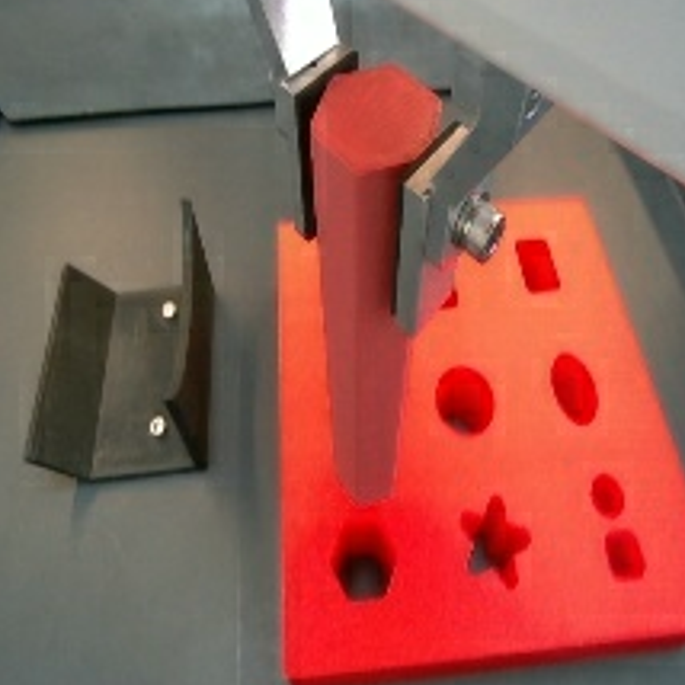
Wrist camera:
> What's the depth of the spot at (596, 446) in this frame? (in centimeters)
about 28.8 cm
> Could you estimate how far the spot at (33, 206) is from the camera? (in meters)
about 0.443 m
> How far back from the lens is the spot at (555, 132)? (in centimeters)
about 47.7 cm
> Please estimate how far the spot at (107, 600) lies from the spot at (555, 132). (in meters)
about 0.473 m
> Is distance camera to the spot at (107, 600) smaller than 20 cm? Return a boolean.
false
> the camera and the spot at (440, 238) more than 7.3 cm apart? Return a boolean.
true
